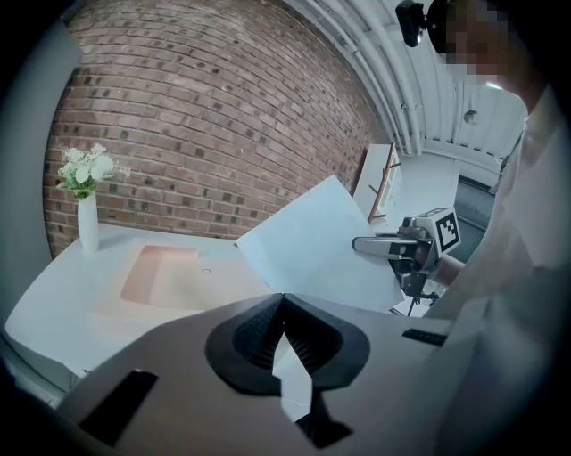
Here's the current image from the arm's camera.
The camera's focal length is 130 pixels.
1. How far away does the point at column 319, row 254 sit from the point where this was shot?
22.5 cm
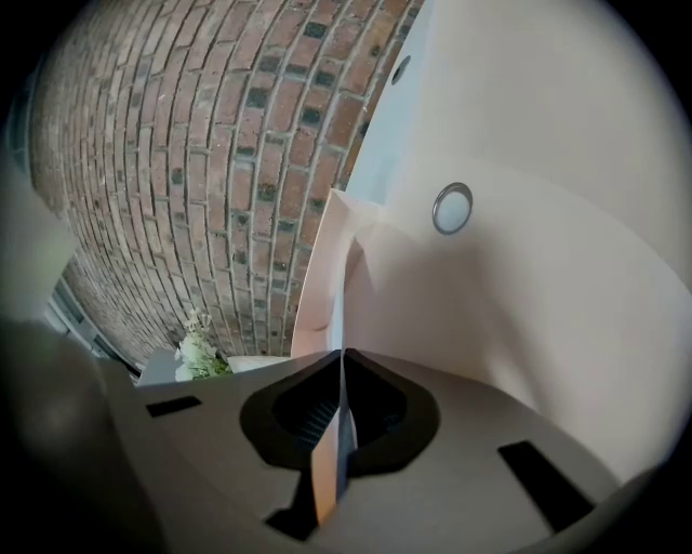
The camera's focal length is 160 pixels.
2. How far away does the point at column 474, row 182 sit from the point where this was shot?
6.4 cm
